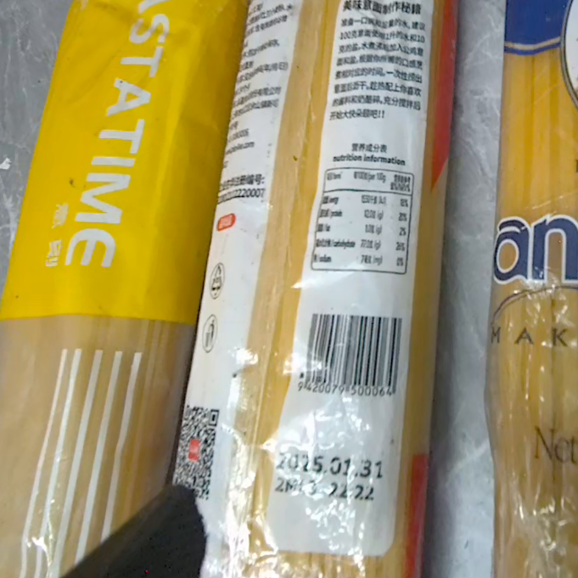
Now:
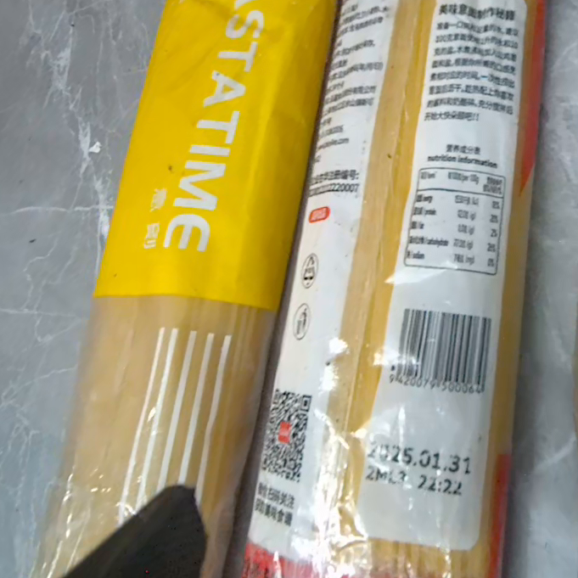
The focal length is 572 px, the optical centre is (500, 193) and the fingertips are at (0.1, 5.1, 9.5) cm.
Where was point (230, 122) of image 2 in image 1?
[135, 131]
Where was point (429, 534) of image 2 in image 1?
[342, 542]
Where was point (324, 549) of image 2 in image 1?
[235, 566]
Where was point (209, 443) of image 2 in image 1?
[119, 465]
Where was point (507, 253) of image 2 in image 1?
[417, 251]
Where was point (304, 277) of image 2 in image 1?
[212, 288]
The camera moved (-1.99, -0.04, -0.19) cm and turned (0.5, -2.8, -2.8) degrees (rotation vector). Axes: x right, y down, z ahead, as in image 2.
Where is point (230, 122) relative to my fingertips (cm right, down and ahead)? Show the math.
Match in image 1: (135, 131)
Lens distortion: small
With the camera's turn undone = (135, 131) rotated by (-0.5, 2.8, 2.8) degrees = (177, 121)
Shift in x = 177 − 230 = -53 px
Pixels from centre = 177 − 500 = -323 px
Depth = (focal length × move right − pixels from centre × move ahead) ÷ shift = (572 × (-1.99) − (-323) × (-0.19)) ÷ (-53) = (-1138.28 − 61.37) ÷ (-53) = -1199.65 ÷ (-53) = 22.6 cm
Right of the camera ≈ -10.7 cm
Down from the camera ≈ -2.6 cm
Offset = (right, down, depth) − fingertips = (-10.7, -2.6, 22.6) − (0.1, 5.1, 9.5) = (-10.8, -7.7, 13.1) cm
Between the fingers? no
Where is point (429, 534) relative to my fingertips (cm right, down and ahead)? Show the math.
Match in image 1: (342, 542)
Lens distortion: small
With the camera's turn undone = (342, 542) rotated by (-0.5, 2.8, 2.8) degrees = (354, 537)
Shift in x = 354 − 429 = -75 px
Pixels from centre = 354 − 500 = -146 px
Depth = (focal length × move right − pixels from centre × move ahead) ÷ shift = (572 × (-1.99) − (-146) × (-0.19)) ÷ (-75) = (-1138.28 − 27.74) ÷ (-75) = -1166.02 ÷ (-75) = 15.5 cm
Right of the camera ≈ -1.9 cm
Down from the camera ≈ 8.6 cm
Offset = (right, down, depth) − fingertips = (-1.9, 8.6, 15.5) − (0.1, 5.1, 9.5) = (-2.0, 3.5, 6.0) cm
Between the fingers? no
